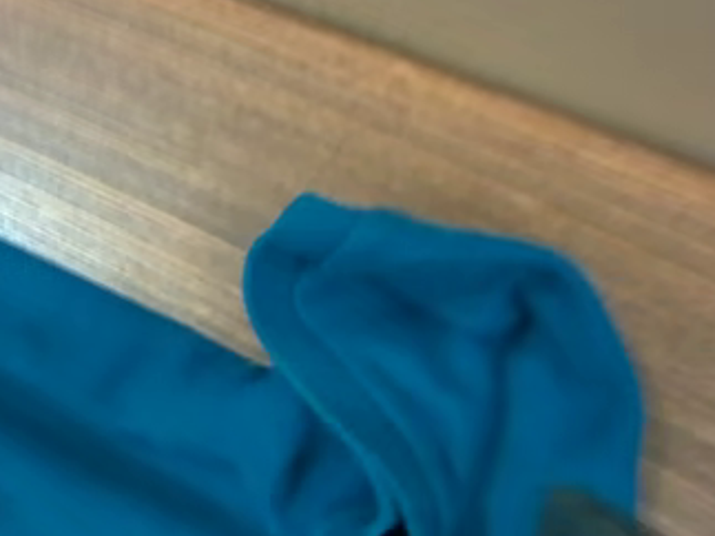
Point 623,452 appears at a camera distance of 230 mm.
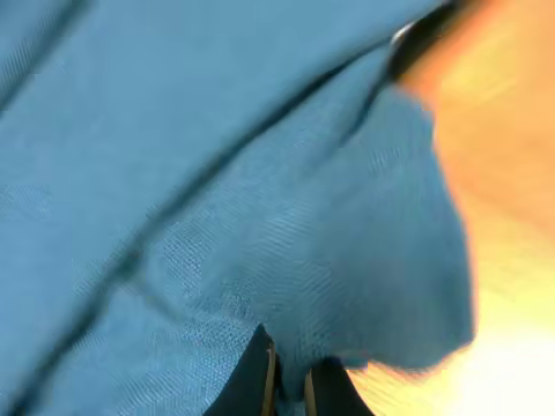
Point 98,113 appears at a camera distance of 204 mm.
